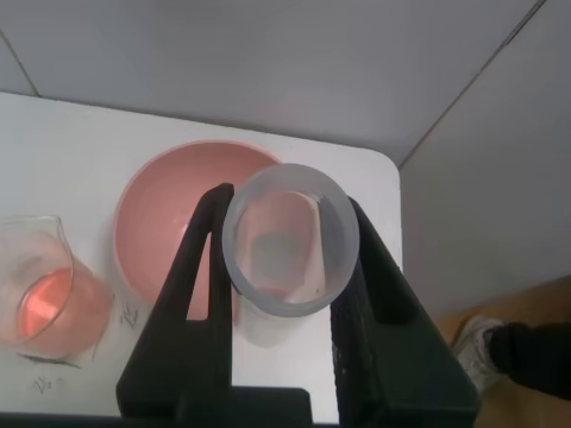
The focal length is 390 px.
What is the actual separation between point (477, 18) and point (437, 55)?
36 millimetres

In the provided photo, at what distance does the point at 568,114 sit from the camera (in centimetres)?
36.9

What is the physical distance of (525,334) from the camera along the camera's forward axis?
34.38 inches

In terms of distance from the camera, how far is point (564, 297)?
1168 mm

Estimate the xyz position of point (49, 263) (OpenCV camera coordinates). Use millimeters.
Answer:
(-200, 42, 307)

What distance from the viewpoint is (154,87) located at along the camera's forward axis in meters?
0.357

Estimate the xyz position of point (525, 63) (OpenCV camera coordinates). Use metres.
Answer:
(0.185, -0.117, 0.320)

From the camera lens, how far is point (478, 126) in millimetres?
388

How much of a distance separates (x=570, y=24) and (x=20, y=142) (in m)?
0.463

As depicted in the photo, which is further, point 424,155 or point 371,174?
point 424,155

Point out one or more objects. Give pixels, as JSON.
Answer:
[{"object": "beaker", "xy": [8, 296]}]

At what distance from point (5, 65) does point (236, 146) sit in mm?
245

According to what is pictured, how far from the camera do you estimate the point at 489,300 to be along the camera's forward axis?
88.3 centimetres

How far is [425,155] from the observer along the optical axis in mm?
434

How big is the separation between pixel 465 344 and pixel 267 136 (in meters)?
0.839

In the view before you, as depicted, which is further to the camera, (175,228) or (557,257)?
(557,257)

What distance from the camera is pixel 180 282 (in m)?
0.083
